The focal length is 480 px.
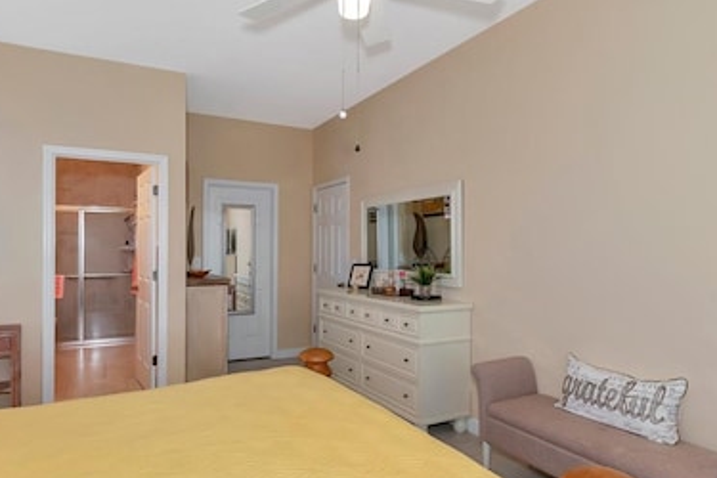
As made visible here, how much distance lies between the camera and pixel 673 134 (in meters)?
2.31

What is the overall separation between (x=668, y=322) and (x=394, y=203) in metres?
2.30

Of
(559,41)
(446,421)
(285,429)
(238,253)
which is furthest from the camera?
(238,253)

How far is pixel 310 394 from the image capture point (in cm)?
190

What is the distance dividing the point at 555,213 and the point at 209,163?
12.1ft

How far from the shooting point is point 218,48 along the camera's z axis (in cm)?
347

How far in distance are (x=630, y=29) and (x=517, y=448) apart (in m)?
2.17

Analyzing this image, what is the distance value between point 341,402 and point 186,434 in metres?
0.59

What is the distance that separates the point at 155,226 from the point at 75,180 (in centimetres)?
319

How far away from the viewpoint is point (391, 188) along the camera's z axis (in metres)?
4.26

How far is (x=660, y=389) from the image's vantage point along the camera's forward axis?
216cm

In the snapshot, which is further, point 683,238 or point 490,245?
point 490,245

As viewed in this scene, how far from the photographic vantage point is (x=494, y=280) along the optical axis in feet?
10.6

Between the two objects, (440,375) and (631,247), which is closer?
(631,247)

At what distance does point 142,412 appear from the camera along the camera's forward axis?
1.71 m

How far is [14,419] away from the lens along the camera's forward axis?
163cm

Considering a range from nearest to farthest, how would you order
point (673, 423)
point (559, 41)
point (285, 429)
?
point (285, 429) < point (673, 423) < point (559, 41)

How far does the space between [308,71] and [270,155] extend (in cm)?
173

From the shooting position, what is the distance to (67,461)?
1301 millimetres

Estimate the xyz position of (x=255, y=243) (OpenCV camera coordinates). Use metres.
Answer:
(-1.21, 0.07, 5.51)

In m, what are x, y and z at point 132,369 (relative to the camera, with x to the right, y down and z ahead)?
(-2.38, 1.39, 4.86)

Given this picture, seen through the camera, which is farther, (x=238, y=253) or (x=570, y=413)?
(x=238, y=253)

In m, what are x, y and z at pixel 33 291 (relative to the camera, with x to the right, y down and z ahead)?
(-2.35, 0.39, 3.34)
